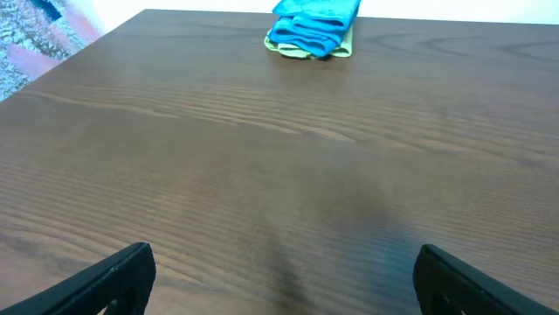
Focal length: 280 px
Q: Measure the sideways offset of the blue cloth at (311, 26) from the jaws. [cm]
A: right by 4.3 centimeters
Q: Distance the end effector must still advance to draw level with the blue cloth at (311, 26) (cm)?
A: 38.7 centimeters
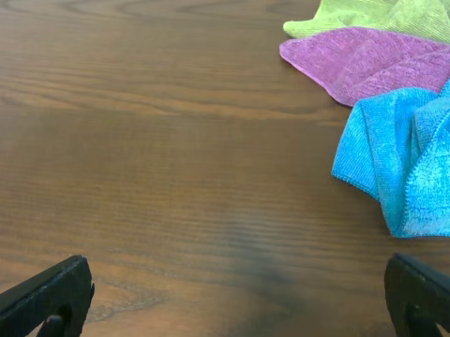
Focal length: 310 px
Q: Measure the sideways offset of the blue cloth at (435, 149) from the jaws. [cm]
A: right by 13.8 centimeters
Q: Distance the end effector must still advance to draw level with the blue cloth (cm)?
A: 12.3 centimeters
